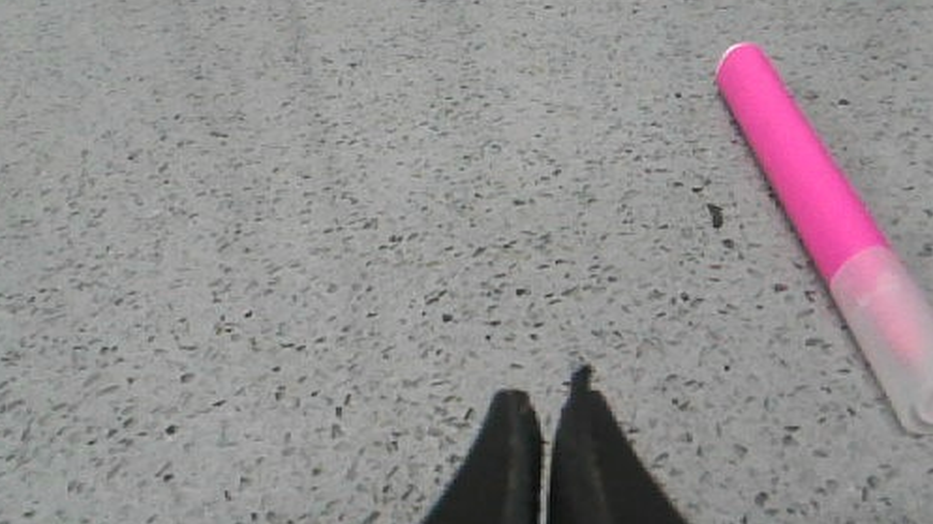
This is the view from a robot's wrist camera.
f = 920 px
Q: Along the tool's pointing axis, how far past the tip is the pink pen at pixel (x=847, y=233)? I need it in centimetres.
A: 8.0 cm
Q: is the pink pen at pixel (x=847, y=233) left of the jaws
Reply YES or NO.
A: NO
